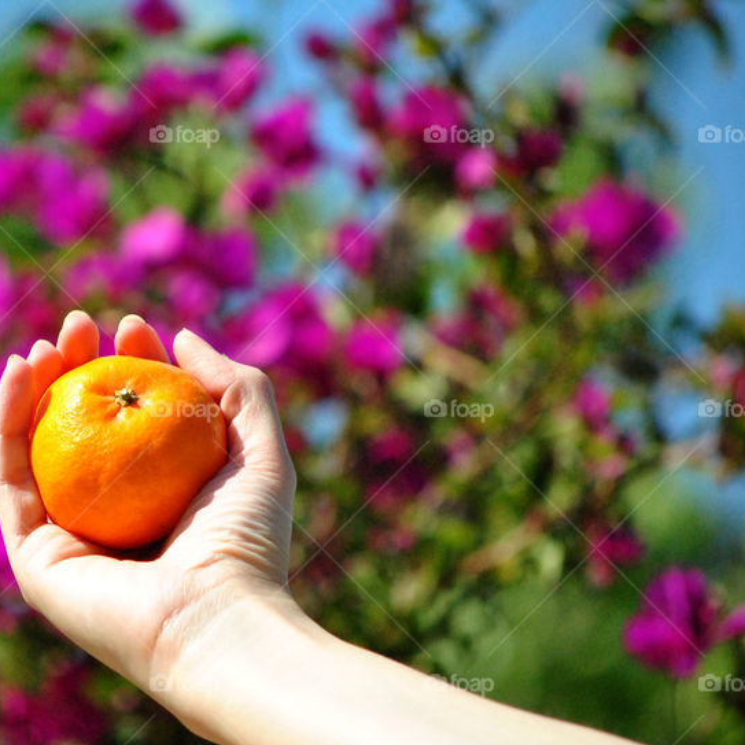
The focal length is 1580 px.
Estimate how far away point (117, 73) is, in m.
0.714
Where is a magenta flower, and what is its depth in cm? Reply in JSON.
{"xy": [682, 623], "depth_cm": 66.2}
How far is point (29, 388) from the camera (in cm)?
53.0
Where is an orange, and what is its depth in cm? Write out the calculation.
Pixel: (124, 449)
Edge pixels: (48, 511), (202, 386)
Apparent span = sqrt((202 - 48)^2 + (511 - 386)^2) = 198 px
Real span: about 6.4 cm
Distance = focal length * real span / apparent span = 1580 * 6.4 / 198 = 51.1 cm
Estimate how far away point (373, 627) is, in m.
0.673
